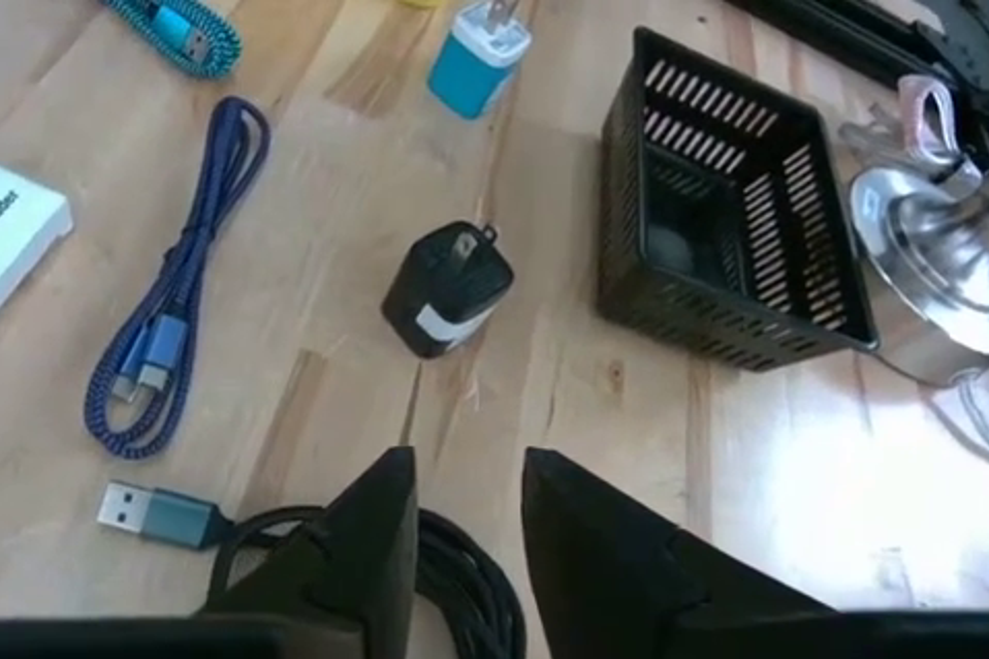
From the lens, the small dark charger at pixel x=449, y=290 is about 23 cm away.
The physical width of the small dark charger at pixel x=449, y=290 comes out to 5 cm.
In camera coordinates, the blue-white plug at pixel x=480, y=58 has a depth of 31 cm.
